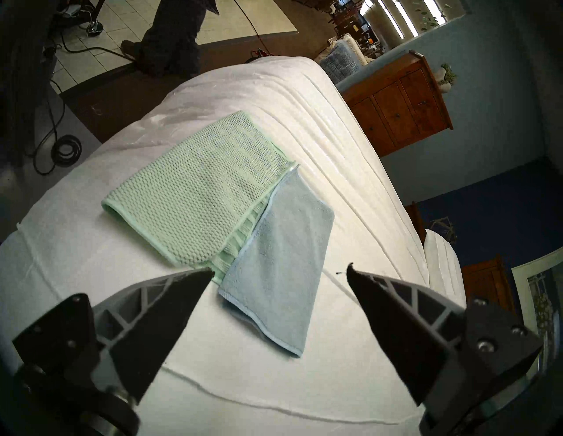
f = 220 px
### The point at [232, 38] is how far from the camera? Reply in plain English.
Judging by eye, the point at [232, 38] is 1.91 metres from the camera.

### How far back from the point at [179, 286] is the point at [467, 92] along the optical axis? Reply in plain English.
The depth of the point at [467, 92] minus the depth of the point at [179, 286] comes out to 1.59 metres.

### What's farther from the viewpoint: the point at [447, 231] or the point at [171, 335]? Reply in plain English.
As for the point at [447, 231] and the point at [171, 335], the farther away is the point at [447, 231].

